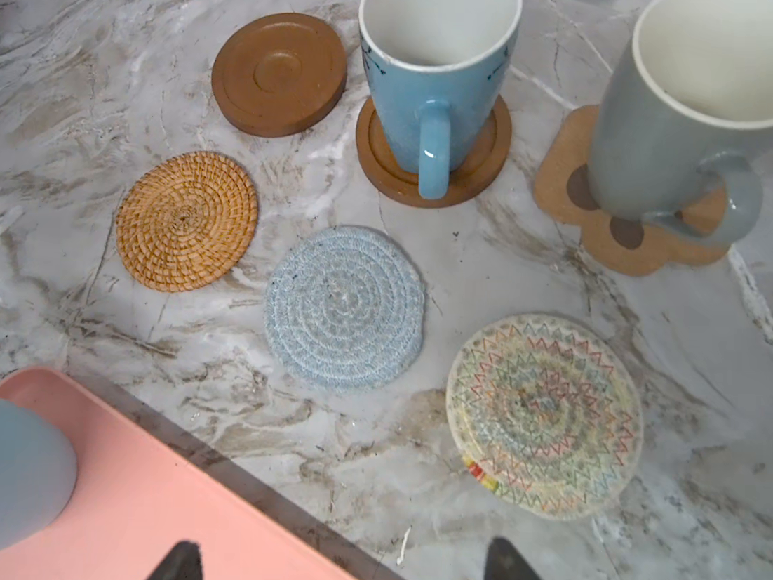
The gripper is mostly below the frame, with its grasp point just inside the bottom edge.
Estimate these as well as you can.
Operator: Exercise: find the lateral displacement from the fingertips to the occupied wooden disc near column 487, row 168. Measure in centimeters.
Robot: Right by 10.2 cm
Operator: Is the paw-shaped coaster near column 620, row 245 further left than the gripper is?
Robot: No
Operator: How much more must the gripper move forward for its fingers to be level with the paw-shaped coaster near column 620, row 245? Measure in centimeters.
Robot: About 21.2 cm
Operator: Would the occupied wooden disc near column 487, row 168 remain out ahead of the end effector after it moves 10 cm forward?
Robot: Yes
